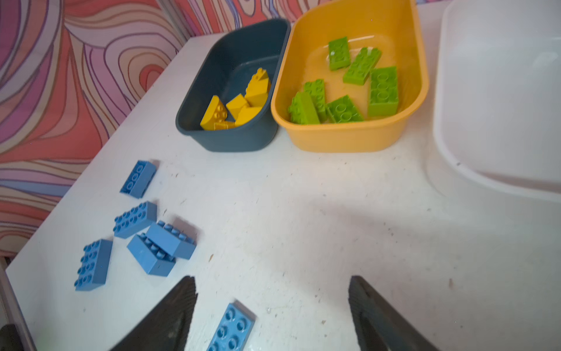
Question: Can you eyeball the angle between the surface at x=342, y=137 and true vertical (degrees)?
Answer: 10

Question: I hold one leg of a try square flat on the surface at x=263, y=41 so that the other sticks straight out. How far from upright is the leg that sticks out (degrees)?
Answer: 79

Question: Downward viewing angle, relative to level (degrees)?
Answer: 56

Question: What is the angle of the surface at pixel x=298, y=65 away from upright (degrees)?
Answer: 10

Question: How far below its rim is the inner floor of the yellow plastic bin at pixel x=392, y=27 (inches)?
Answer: 2.5

